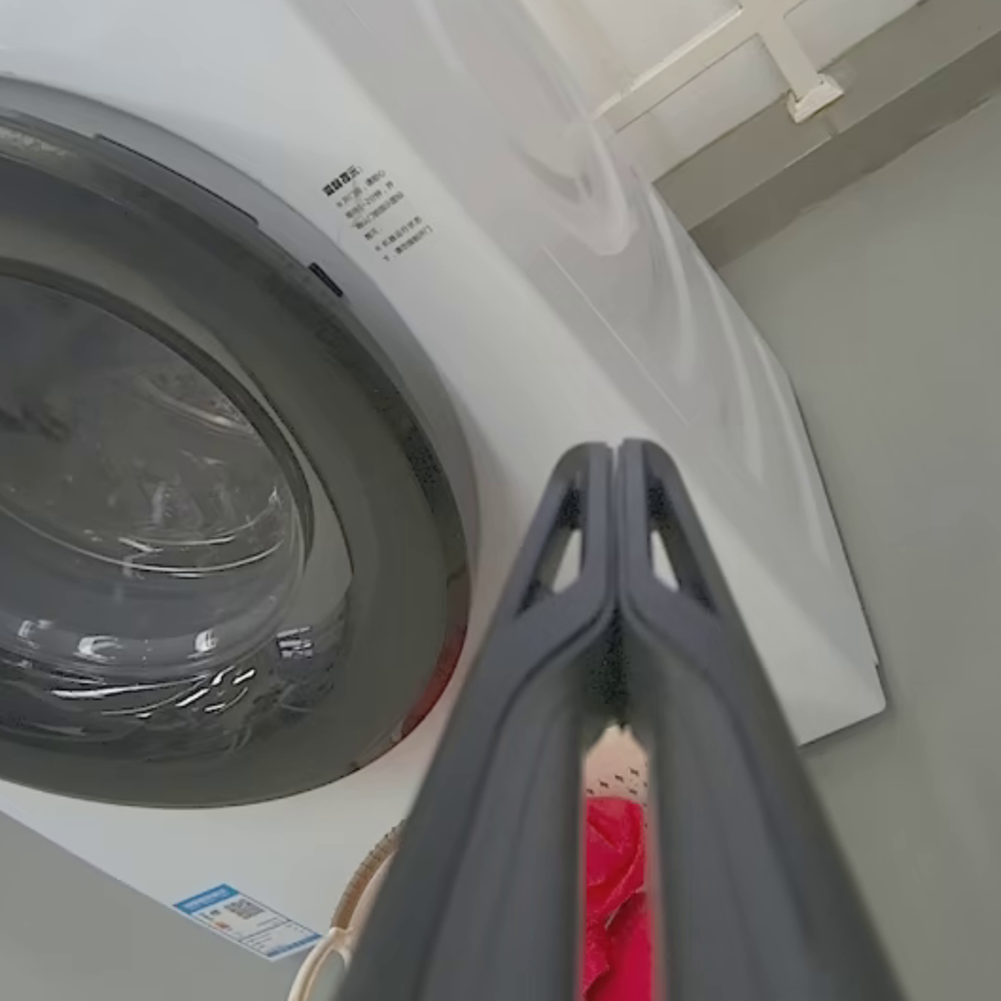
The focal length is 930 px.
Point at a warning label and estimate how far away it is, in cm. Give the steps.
Pixel: (364, 190)
Opposite edges: (344, 169), (411, 249)
Size in pixels = sqrt((411 - 344)^2 + (249 - 169)^2) = 104 px
Real size ≈ 4.7 cm
Distance = focal length * real size / size in pixels = 930 * 4.7 / 104 = 42.0 cm
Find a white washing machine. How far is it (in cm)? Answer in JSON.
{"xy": [35, 269], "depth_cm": 43.1}
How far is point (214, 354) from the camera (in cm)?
44.7
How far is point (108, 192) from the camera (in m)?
0.385
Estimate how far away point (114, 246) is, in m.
0.408
